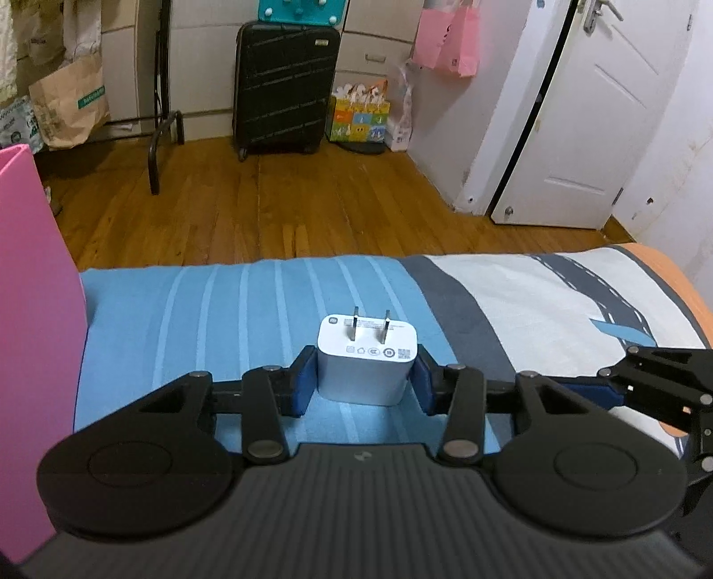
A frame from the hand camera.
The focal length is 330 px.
How far does the camera sit from the point at (389, 52)? 125.5 cm
How far is the point at (168, 102) from me, looking through this camera? 103.8 cm
What's the camera's distance to the point at (592, 173)? 112.9 cm
Along the viewing direction, how far away is the point at (112, 248)? 74.0 cm
closer one? the point at (518, 321) / the point at (339, 75) the point at (518, 321)
